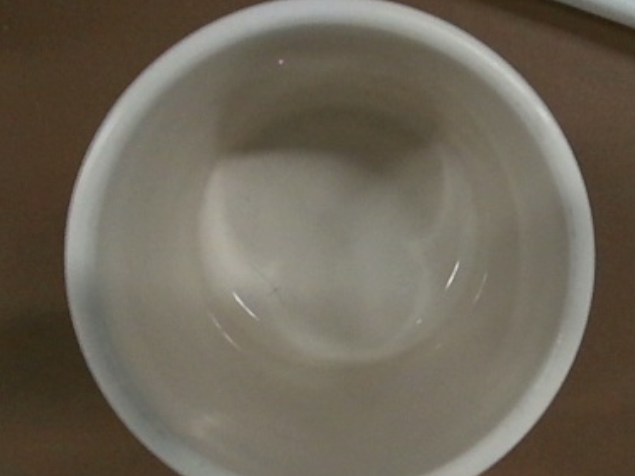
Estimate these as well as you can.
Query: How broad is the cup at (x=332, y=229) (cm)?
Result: 10.6 cm
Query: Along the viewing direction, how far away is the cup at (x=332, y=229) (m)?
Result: 0.202 m
